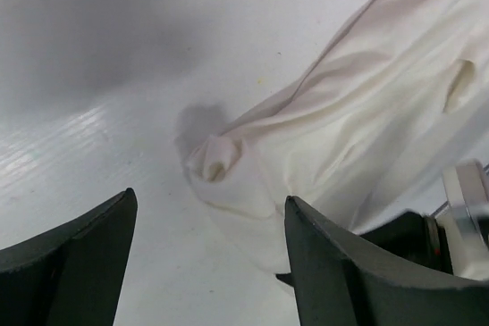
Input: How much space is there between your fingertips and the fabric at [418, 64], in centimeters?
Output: About 25.6 centimeters.
